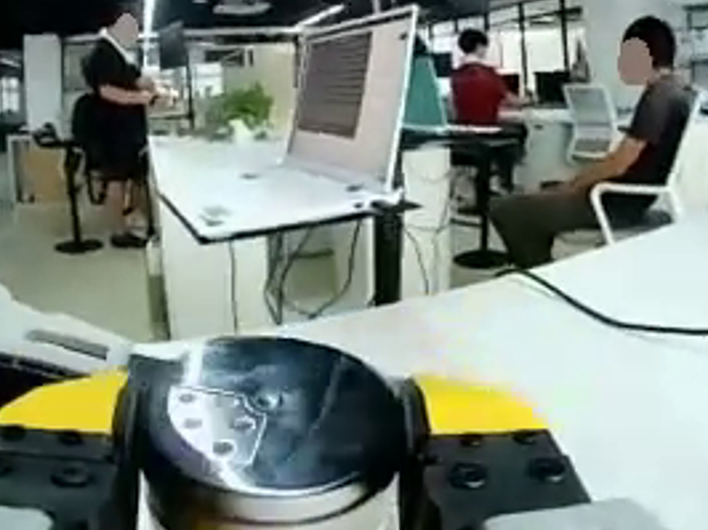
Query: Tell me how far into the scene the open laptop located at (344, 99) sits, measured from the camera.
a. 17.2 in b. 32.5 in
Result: b.
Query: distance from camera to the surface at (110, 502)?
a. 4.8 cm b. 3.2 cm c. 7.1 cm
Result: c.
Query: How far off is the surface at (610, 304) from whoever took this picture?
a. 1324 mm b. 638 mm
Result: b.
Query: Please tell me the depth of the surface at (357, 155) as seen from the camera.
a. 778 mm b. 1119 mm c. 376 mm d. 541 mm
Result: a.
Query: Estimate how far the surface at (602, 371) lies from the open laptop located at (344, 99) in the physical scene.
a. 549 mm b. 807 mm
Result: a.
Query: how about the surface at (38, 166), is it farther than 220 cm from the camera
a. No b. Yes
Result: b.
